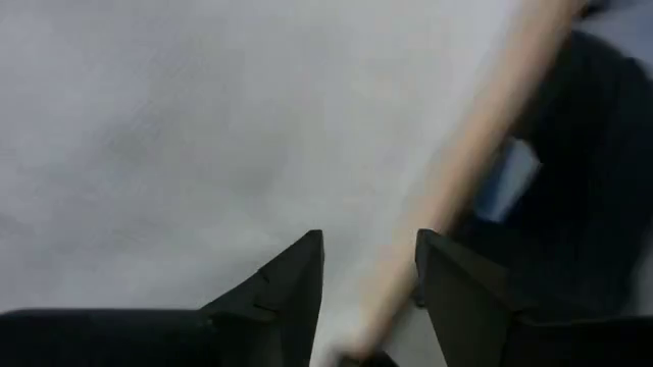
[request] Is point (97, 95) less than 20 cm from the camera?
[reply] Yes.
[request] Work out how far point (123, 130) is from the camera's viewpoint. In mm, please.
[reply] 99 mm.
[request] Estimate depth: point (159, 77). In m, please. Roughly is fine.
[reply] 0.10 m.
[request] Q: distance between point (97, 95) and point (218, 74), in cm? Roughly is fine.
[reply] 3 cm.
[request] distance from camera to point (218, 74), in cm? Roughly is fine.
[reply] 11 cm.
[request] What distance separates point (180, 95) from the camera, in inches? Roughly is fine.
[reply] 4 in.
